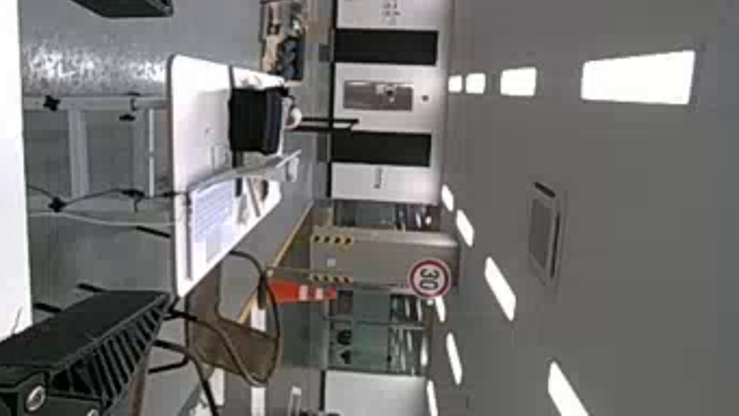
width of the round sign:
0.44 metres
